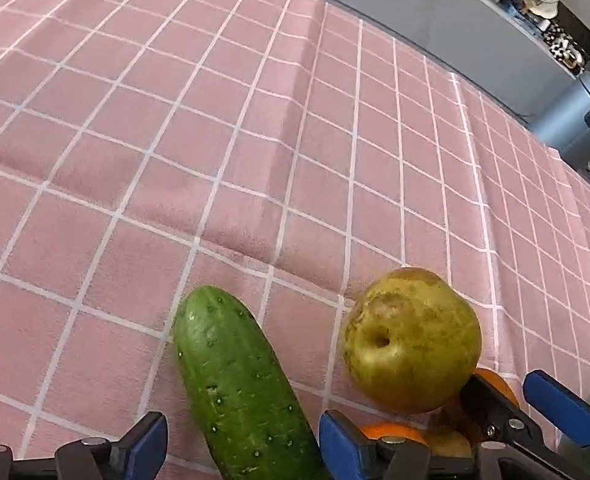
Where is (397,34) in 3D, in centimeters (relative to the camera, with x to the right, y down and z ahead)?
(38.2, -75.2, 150.7)

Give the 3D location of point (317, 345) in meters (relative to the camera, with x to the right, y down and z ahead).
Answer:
(0.011, 0.049, 0.209)

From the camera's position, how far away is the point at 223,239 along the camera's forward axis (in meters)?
0.22

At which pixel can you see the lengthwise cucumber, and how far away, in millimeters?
(240,393), 147 millimeters

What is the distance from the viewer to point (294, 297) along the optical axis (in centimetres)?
21.7

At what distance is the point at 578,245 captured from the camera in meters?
0.41

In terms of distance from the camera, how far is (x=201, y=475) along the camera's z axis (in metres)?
0.15

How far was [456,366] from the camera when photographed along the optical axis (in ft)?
0.56

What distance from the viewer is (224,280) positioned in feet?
0.67

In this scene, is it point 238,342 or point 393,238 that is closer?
point 238,342

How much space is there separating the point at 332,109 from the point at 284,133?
6.2 centimetres

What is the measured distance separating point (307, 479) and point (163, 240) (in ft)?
0.41

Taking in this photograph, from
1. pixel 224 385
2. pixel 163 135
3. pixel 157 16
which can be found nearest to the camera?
pixel 224 385

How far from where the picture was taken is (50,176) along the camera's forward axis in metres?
0.19

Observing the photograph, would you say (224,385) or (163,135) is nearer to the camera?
(224,385)

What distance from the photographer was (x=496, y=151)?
414mm

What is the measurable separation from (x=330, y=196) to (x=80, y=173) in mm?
140
